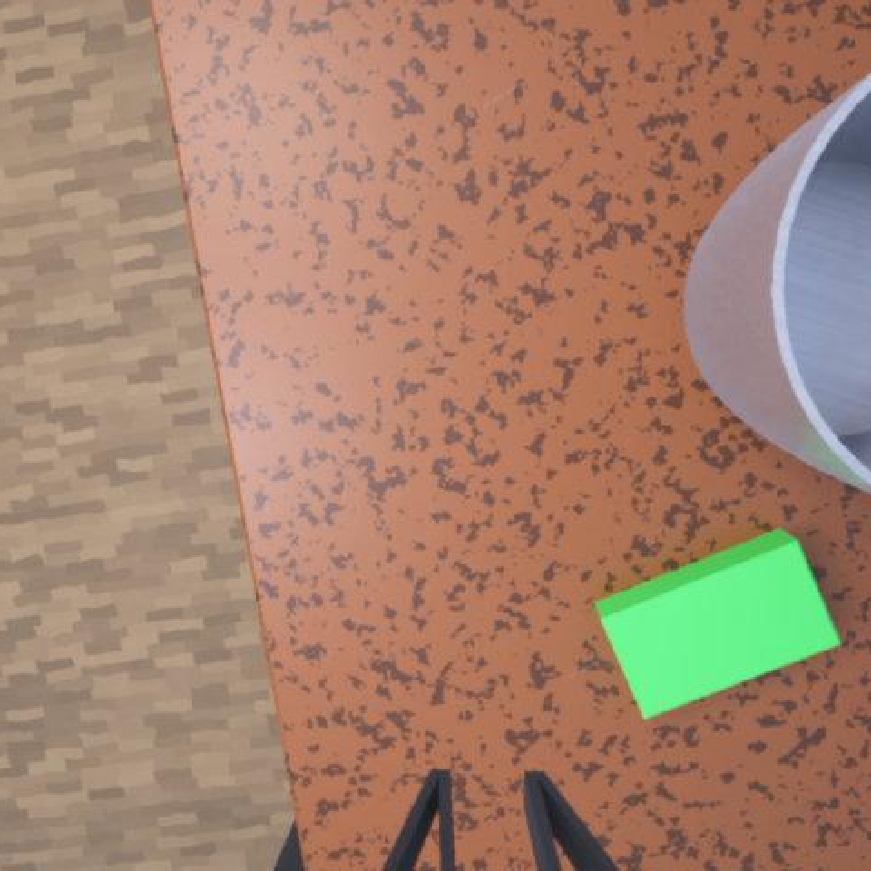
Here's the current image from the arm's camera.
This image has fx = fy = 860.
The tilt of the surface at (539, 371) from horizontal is 0 degrees.
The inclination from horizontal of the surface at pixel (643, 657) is 0 degrees.
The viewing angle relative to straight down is 7 degrees.
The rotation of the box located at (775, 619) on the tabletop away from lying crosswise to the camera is 24 degrees.
